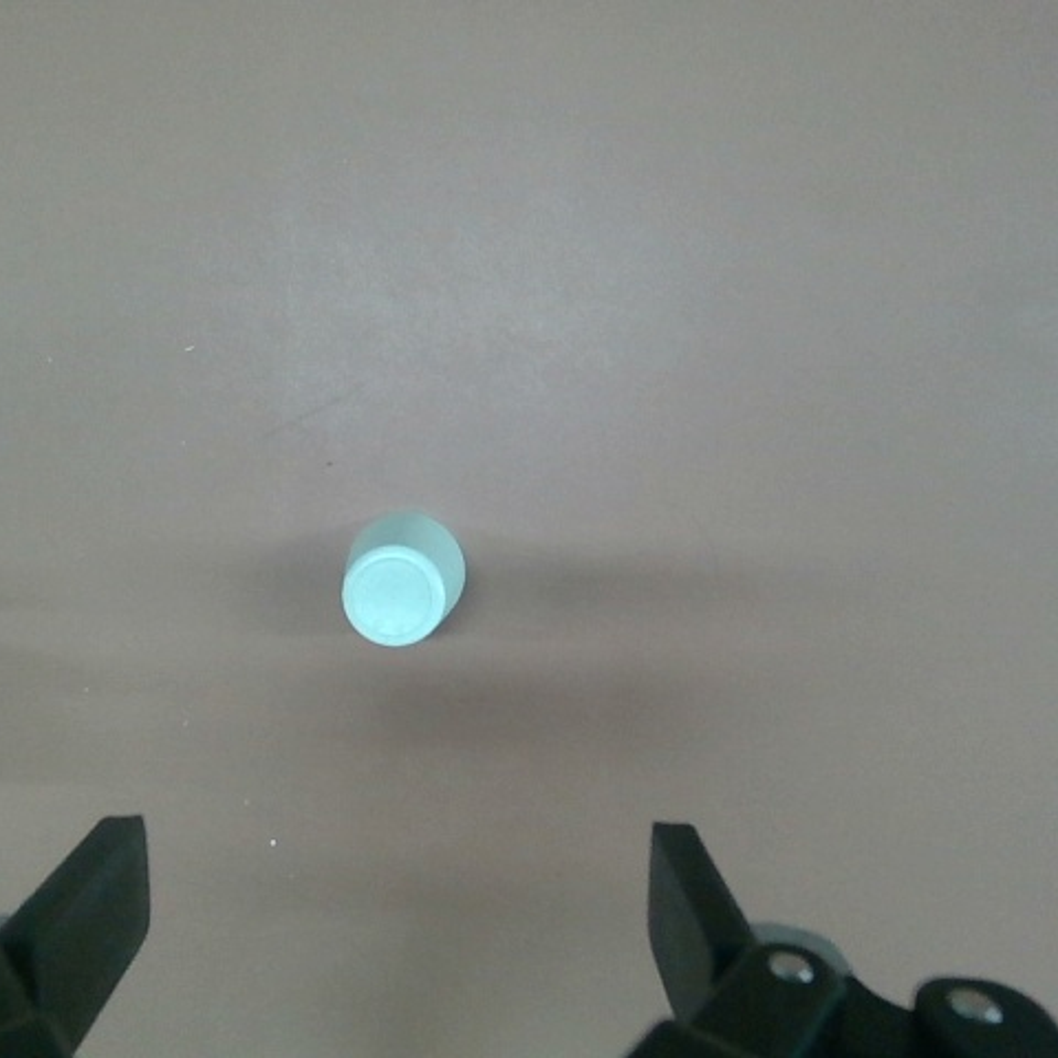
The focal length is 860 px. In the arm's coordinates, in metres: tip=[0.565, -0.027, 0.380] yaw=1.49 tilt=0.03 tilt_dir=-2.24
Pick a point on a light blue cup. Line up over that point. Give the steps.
Light blue cup: at (402, 585)
Spot straight below the gripper: (454, 580)
Offset right in the picture: about -0.027 m
Offset up in the picture: about 0.003 m
Picture right, in the arm's axes = (cos(yaw), sin(yaw)) = (cos(1.49), sin(1.49)) = (0.081, 0.997)
Picture up, in the arm's axes = (-sin(yaw), cos(yaw)) = (-0.997, 0.081)
Move = offset right * picture right + offset up * picture up = -0.027 * (0.081, 0.997) + 0.003 * (-0.997, 0.081) = (-0.005, -0.027) m
New position = tip + move = (0.565, -0.027) + (-0.005, -0.027) = (0.560, -0.054) m
Distance to move = sqrt((-0.005)^2 + (-0.027)^2) = 0.027 m
Lined up before the move (within 0.02 m)? 0.027 >= 0.02, so no
